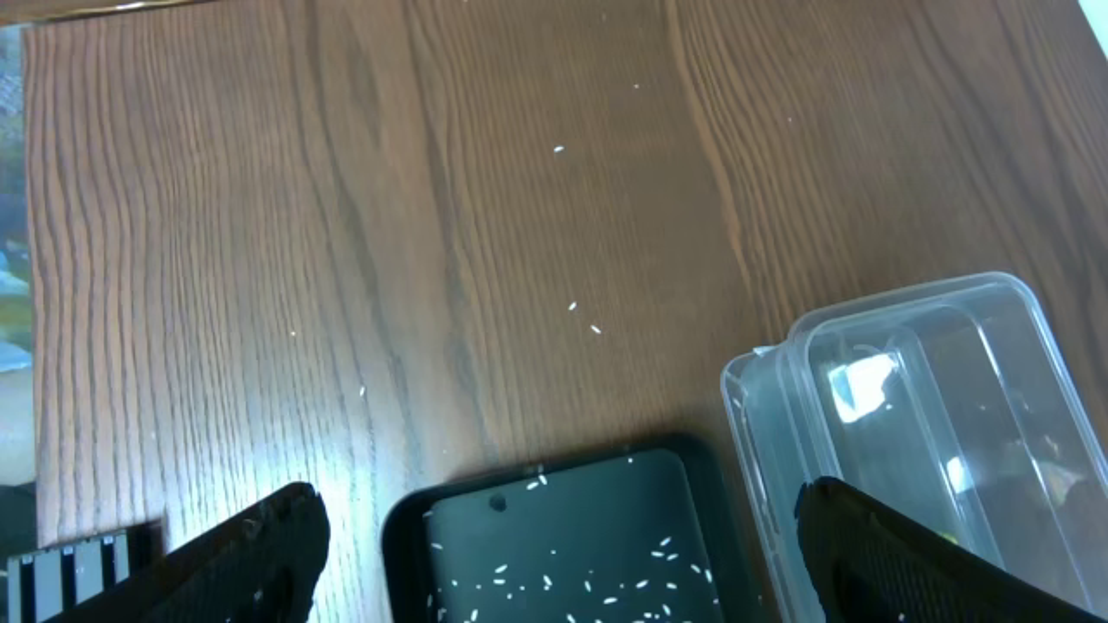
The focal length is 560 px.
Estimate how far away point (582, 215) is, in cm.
37.6
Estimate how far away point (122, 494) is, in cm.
31.7
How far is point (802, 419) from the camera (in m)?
0.263
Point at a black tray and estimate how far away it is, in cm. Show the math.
Location: (516, 544)
Opposite edges: (383, 529), (736, 529)
Apparent size = 736 - 383 = 353 px
Physical size: about 20.8 cm
Distance = focal length * physical size / apparent size = 560 * 20.8 / 353 = 33.0 cm
